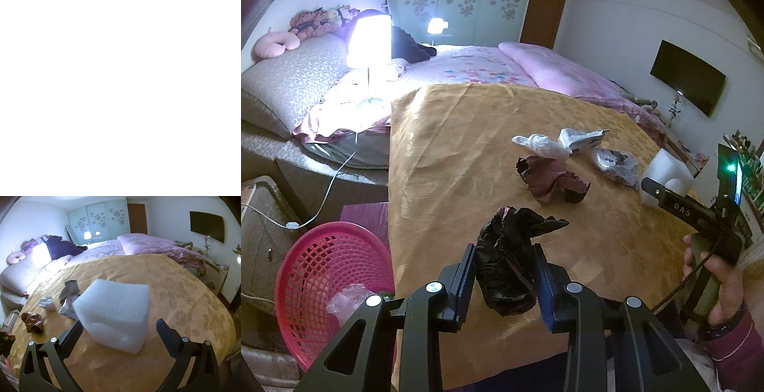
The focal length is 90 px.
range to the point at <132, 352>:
9.6 centimeters.
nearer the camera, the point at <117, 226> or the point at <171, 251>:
The point at <171, 251>.
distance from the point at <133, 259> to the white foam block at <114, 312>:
31.1 centimeters.
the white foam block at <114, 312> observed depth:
6.1 centimeters.
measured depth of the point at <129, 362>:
9.2 centimeters.
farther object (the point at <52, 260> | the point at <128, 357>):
The point at <52, 260>.
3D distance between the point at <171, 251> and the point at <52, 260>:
154.0 centimeters.
